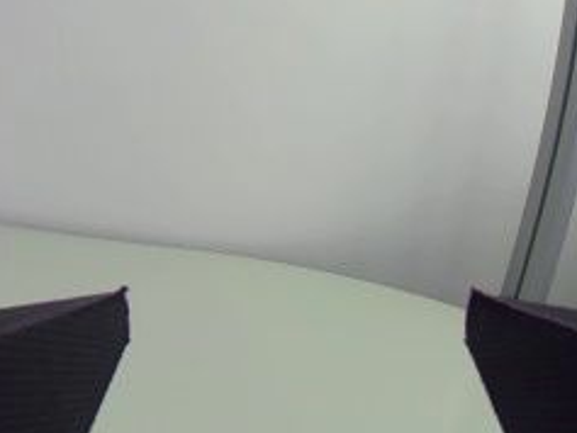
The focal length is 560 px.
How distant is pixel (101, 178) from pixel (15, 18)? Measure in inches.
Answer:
About 10.4 in.
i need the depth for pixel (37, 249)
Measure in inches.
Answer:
Close to 26.7 in.
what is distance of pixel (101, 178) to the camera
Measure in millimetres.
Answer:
I'd say 767 mm.
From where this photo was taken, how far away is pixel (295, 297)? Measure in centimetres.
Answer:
I'd say 71.2 cm.
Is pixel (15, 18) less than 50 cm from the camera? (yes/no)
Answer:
no
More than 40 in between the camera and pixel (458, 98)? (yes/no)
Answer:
no
